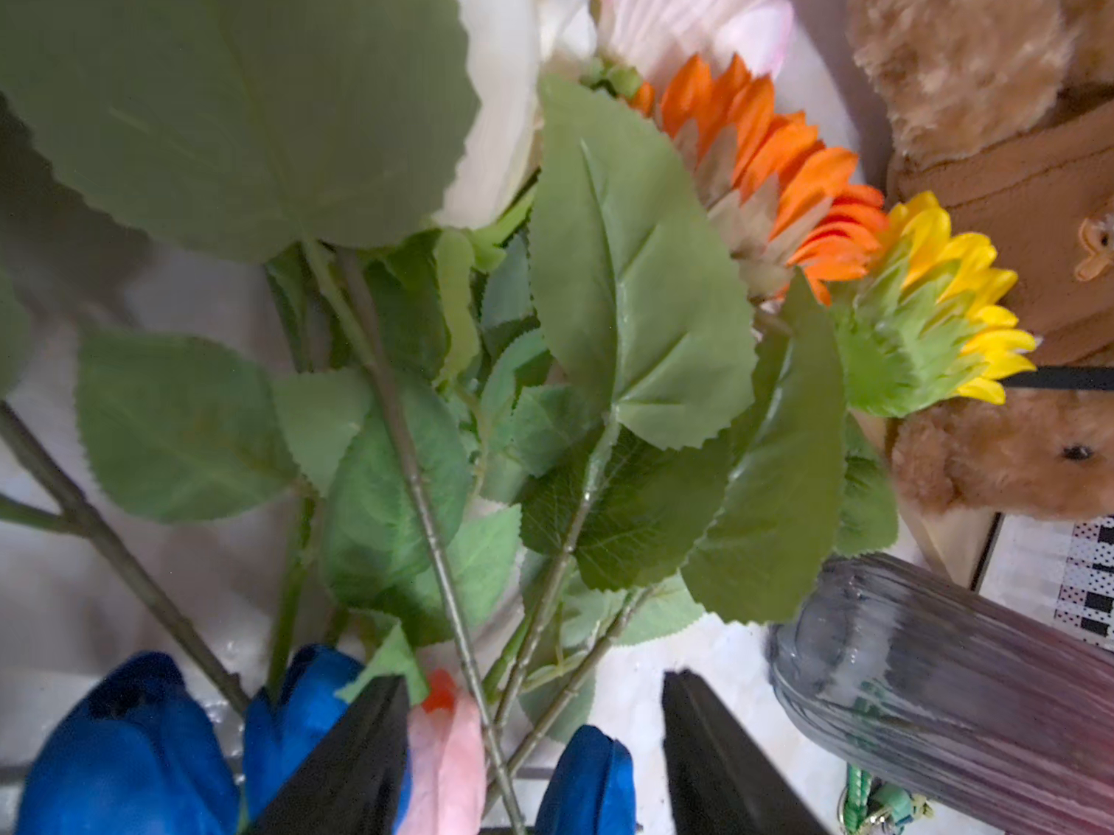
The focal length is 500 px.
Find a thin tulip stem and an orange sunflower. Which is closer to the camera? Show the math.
Thin tulip stem: pixel (355, 273), depth: about 10.3 cm
Orange sunflower: pixel (787, 211), depth: about 13.6 cm
Depths: 10.3 < 13.6
Closer: thin tulip stem
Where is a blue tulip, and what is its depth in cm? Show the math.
Location: (586, 819)
Edges: (543, 796), (635, 796)
Span in pixels = 635 - 543 = 92 px
Physical span: about 3.1 cm
Depth = focal length * physical span / span in pixels = 500 * 3.1 / 92 = 16.8 cm
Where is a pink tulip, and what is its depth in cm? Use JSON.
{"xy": [439, 828], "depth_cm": 12.6}
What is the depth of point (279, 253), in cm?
9.9
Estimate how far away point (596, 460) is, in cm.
15.8
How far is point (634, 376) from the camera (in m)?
0.147
